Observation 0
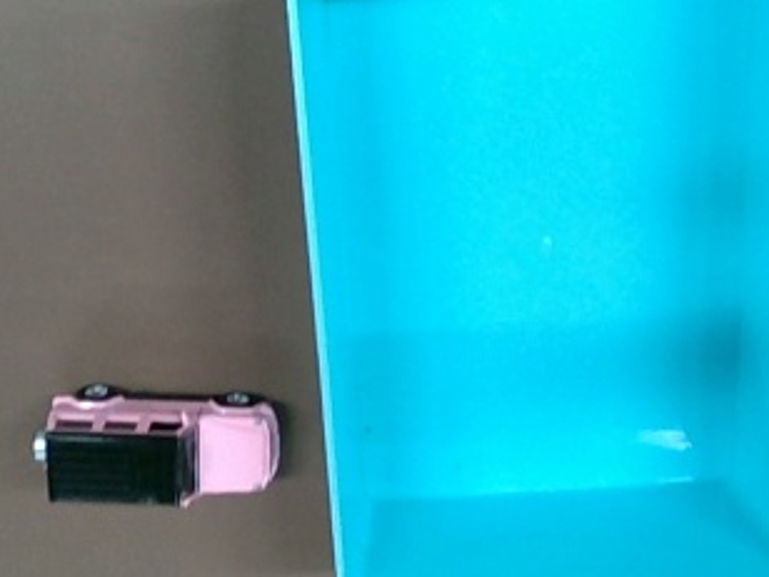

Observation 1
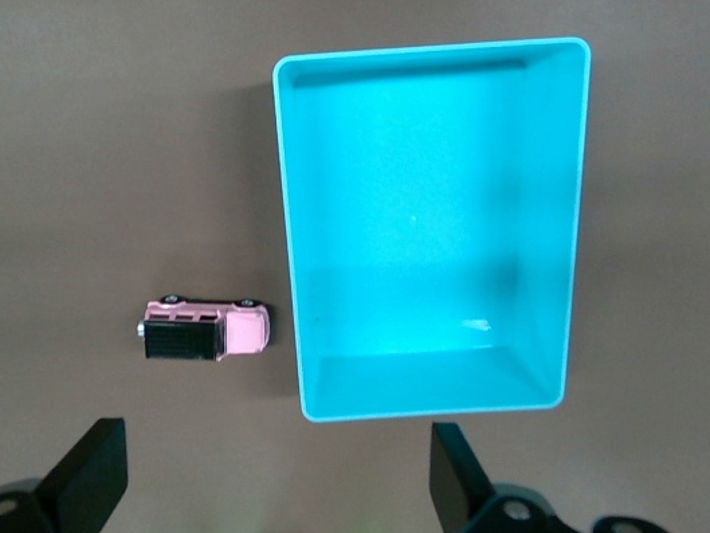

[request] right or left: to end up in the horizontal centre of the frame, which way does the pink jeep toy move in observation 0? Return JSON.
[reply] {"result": "right"}
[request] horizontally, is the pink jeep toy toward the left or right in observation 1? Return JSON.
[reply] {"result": "left"}
